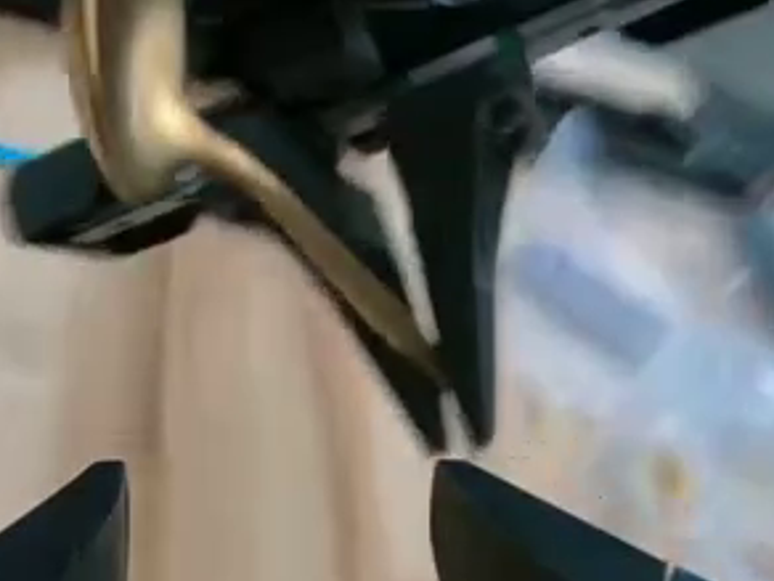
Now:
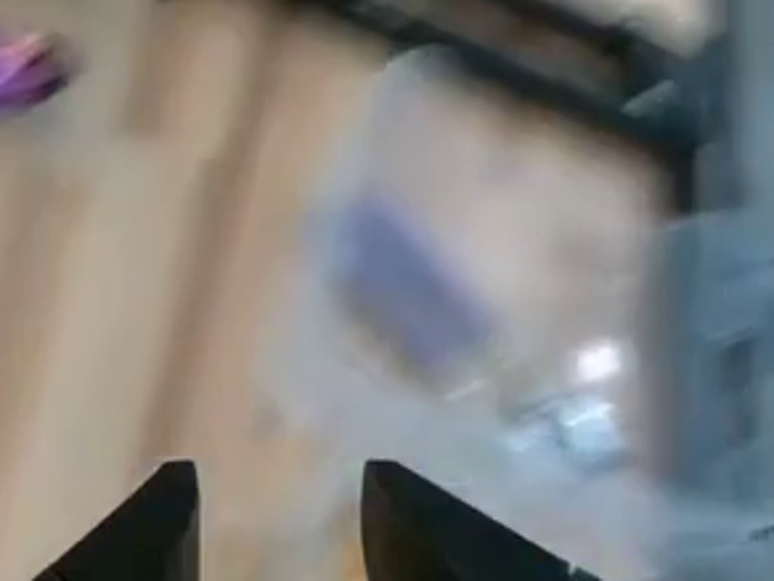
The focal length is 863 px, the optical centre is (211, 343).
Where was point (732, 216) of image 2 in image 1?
out of view
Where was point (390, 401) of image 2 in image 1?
[619, 382]
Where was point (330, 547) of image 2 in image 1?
[627, 494]
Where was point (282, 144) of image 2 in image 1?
hidden
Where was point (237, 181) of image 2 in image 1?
hidden
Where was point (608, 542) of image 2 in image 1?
out of view
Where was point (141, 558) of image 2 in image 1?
on the gripper
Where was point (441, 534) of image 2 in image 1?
on the gripper
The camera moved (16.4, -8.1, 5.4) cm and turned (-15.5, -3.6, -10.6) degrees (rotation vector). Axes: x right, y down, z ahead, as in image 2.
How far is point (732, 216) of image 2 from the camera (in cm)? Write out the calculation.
Same point in image 1: out of view, so can't triangulate
Depth ≈ 41.8 cm
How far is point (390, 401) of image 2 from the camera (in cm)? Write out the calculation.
Same point in image 1: (619, 382)
Lens distortion: small
Without the rotation = (619, 382) rotated by (15.5, 3.6, 10.6) degrees = (700, 228)
Parallax in x = 700 − 390 = 310 px
Pixels from centre = 700 − 211 = 489 px
Depth = (focal length × move right − pixels from centre × move ahead) ÷ parallax = (863 × 16.4 − 489 × 5.4) ÷ 310 = (14153.2 − 2640.6) ÷ 310 = 11512.6 ÷ 310 = 37.1 cm
